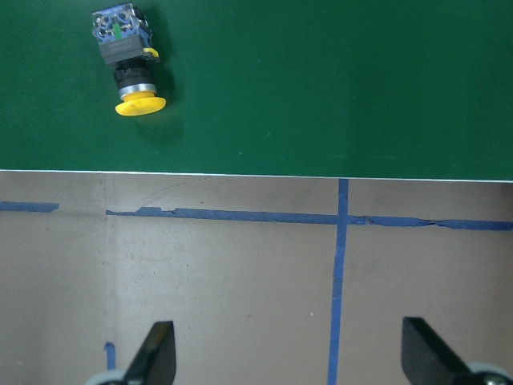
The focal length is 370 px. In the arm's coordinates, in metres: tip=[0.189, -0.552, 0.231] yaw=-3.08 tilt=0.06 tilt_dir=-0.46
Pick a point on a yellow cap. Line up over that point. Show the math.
Yellow cap: pixel (138, 103)
Where the gripper would land: (282, 234)
Gap right in the picture ≈ -0.110 m
Gap up in the picture ≈ 0.121 m
Picture right, in the arm's axes = (cos(yaw), sin(yaw)) = (cos(-3.08), sin(-3.08)) = (-0.998, -0.062)
Picture up, in the arm's axes = (-sin(yaw), cos(yaw)) = (0.062, -0.998)
Move = gap right · picture right + gap up · picture up = -0.110 · (-0.998, -0.062) + 0.121 · (0.062, -0.998) = (0.117, -0.114) m
Target = tip + move = (0.189, -0.552) + (0.117, -0.114) = (0.306, -0.666) m
Length of the move = √(0.117² + (-0.114)²) = 0.163 m
Lined up to begin with (within 0.02 m)? 0.163 ≥ 0.02, so no
